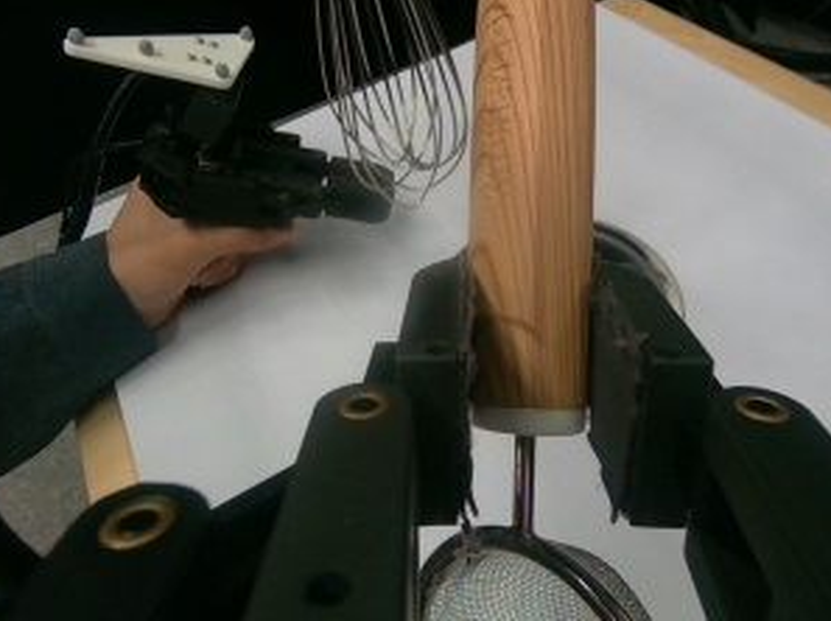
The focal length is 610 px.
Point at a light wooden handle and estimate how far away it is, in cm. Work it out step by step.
Pixel: (530, 239)
Endpoints: (472, 189), (593, 192)
Span in the image = √((593 - 472)² + (192 - 189)²) = 121 px
Physical span ≈ 2.1 cm
Distance = focal length × physical span / span in the image = 610 × 2.1 / 121 = 10.6 cm
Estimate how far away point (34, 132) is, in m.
1.133
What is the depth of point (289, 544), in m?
0.052
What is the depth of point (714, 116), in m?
0.452
